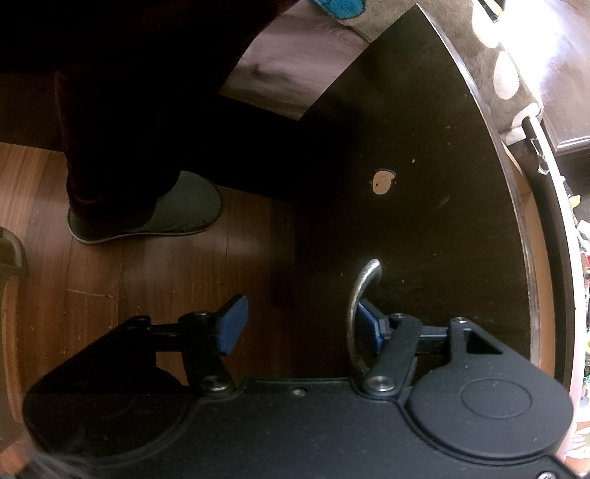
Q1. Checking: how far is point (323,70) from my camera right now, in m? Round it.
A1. 0.28 m

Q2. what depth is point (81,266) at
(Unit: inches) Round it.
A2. 13 in

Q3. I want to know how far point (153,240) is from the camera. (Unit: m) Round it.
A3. 0.40 m

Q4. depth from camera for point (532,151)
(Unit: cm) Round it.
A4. 23 cm

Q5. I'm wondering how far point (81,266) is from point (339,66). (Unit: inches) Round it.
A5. 18 in

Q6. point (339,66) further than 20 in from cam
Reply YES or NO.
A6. NO

